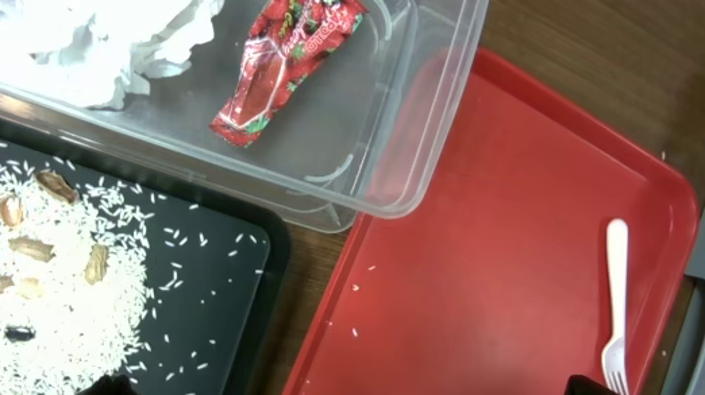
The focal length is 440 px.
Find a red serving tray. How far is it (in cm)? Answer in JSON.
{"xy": [461, 324], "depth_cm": 34.7}
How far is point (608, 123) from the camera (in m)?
0.383
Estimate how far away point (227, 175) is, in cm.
29.1
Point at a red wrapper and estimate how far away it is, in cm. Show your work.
Location: (301, 28)
Opposite edges: (250, 33), (302, 80)
Size in the image = sqrt((302 - 250)^2 + (80 - 33)^2) = 70 px
Actual size ≈ 4.3 cm
Distance from the camera = focal length * actual size / size in the image = 440 * 4.3 / 70 = 27.0 cm
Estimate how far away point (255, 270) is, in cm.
30.3
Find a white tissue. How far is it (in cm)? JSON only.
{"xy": [76, 51], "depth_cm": 25.2}
